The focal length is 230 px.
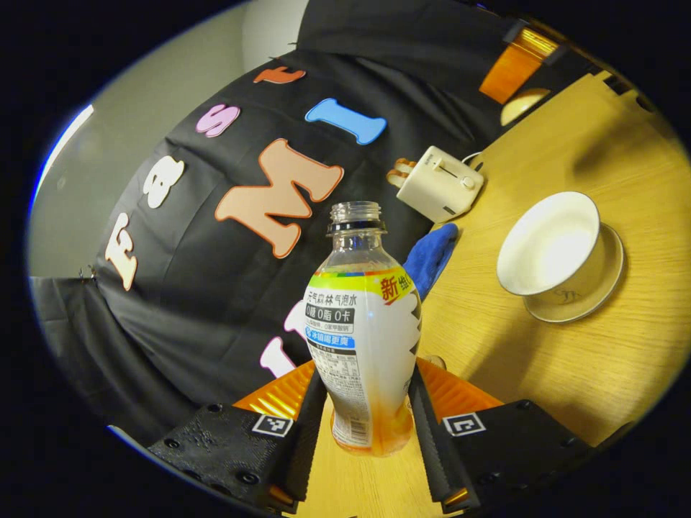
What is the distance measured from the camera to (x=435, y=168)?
0.437 metres

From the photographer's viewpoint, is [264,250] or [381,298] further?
[264,250]

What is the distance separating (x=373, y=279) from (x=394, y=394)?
6.7 centimetres

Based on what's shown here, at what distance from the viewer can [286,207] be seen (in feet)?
2.308

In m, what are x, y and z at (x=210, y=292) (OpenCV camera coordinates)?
(-0.463, 0.125, 0.682)

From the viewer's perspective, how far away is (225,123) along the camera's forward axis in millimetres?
770

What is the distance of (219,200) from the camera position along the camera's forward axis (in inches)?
28.00

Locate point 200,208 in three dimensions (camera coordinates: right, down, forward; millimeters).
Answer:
(-538, -208, 709)

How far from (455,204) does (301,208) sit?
1.519 ft

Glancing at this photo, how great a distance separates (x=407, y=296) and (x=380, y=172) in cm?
71.1

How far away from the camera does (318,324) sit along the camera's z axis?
0.307 ft

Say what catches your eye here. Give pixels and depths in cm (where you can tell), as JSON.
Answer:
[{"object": "wooden table", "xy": [634, 337]}, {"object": "white toaster", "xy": [438, 188], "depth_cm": 44.7}, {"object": "blue cloth", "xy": [431, 255], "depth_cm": 44.4}, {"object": "white label", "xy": [362, 337], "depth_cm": 8.5}]

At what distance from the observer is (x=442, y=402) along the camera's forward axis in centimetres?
7.5

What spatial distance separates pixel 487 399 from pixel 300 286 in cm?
67.2

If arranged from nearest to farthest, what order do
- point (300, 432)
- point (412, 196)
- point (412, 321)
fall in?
point (300, 432) < point (412, 321) < point (412, 196)

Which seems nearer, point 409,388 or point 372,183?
point 409,388

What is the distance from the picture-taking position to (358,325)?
85 mm

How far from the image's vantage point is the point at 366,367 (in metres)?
0.086
